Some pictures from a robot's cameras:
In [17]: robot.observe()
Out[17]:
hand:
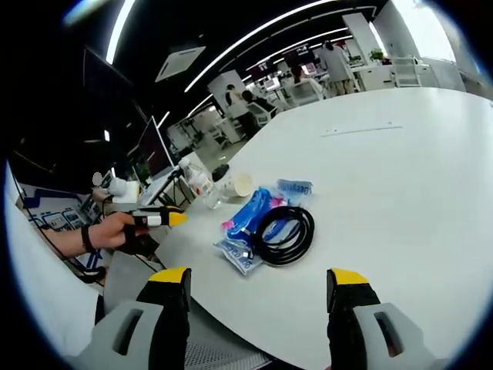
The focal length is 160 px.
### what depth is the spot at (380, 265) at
0.15 meters

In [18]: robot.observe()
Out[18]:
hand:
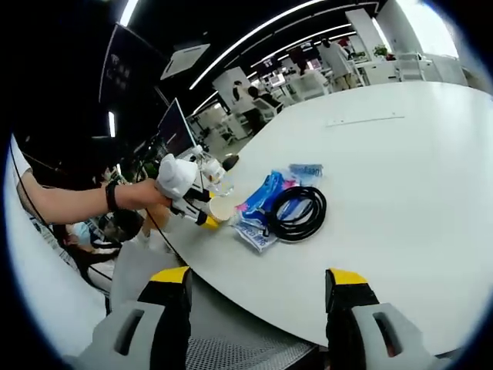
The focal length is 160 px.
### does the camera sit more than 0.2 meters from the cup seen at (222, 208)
yep

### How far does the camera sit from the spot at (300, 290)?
0.18 meters

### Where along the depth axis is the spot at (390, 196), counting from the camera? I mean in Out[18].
0.20 meters

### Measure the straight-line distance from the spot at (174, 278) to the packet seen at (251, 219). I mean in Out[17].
0.23 meters

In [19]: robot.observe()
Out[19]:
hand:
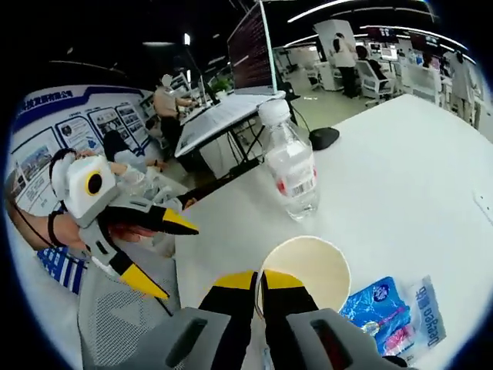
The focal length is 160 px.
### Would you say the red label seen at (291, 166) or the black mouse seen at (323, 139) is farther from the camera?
the black mouse

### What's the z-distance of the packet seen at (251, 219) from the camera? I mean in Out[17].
0.31 meters

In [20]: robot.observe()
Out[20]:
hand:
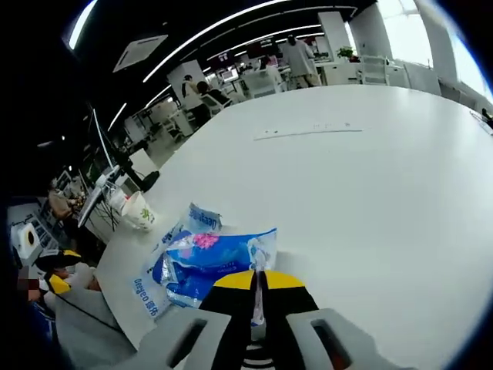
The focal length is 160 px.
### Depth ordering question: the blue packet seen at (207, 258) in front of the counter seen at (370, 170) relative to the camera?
yep

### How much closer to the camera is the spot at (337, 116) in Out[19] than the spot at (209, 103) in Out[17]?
2.16 meters

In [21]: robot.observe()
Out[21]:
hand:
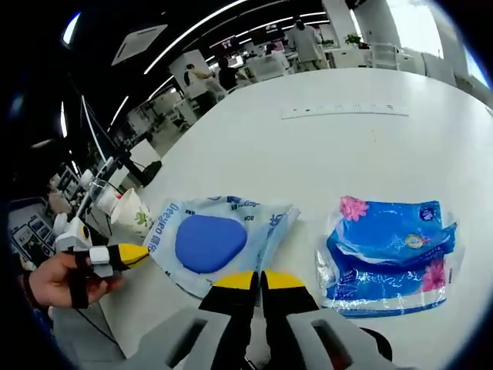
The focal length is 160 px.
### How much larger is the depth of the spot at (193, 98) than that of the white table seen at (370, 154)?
2.56 meters

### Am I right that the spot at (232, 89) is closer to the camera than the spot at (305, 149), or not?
nope

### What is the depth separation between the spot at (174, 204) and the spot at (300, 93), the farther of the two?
0.19 meters

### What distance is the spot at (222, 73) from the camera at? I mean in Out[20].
2.86 meters

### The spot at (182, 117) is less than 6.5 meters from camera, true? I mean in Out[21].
yep

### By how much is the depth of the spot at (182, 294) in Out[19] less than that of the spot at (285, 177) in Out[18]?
0.14 meters

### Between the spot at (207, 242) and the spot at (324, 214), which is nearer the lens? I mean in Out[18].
the spot at (324, 214)

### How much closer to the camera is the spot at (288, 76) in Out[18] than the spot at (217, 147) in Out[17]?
1.51 meters

